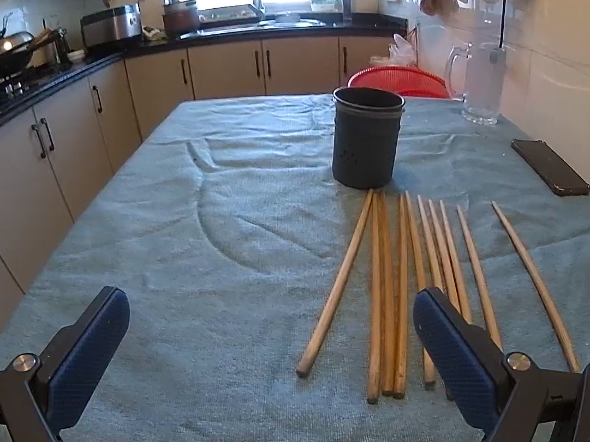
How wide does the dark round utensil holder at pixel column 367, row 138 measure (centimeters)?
7.3 centimeters.
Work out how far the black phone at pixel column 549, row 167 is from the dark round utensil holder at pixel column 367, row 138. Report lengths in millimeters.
326 millimeters.
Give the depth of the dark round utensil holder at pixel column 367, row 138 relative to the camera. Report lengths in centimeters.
34.4 centimeters.
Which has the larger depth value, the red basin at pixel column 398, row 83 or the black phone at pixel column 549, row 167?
The red basin.
